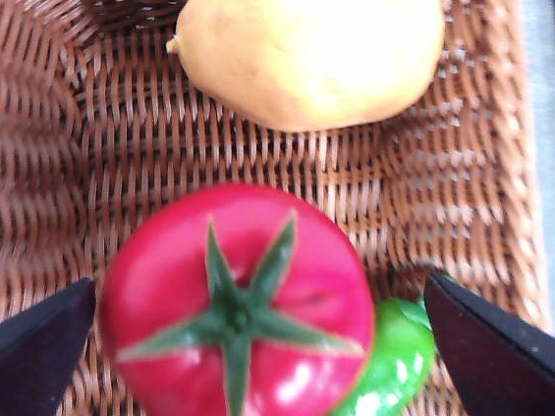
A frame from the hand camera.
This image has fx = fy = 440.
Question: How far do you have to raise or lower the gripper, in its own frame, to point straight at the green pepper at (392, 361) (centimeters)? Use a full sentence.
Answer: The up/down offset of the green pepper at (392, 361) from the tool axis, in the gripper's own frame, is 4.9 centimeters down.

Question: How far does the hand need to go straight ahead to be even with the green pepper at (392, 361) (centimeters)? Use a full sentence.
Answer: To be level with the green pepper at (392, 361), the gripper must still advance 2.6 centimeters.

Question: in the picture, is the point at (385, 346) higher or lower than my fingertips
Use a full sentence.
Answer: The point at (385, 346) is lower in the picture.

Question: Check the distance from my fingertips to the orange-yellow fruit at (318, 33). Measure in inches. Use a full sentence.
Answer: The gap between the jaw tips and the orange-yellow fruit at (318, 33) is about 3.0 inches.

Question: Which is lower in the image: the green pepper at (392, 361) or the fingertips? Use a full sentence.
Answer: In the image, the green pepper at (392, 361) appears lower than the fingertips.

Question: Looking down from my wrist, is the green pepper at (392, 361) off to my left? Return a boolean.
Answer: False

